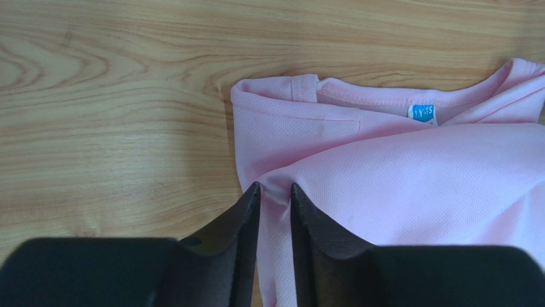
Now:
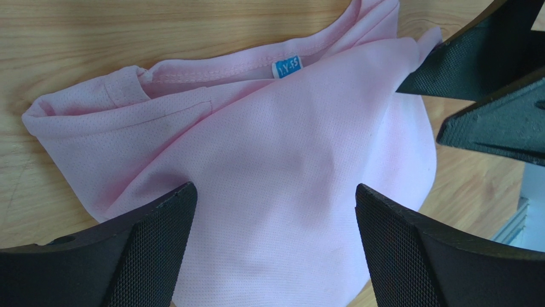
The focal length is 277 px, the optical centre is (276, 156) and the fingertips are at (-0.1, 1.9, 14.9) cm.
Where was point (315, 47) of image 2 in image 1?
[450, 102]
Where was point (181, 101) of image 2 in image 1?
[338, 113]
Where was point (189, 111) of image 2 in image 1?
[341, 123]
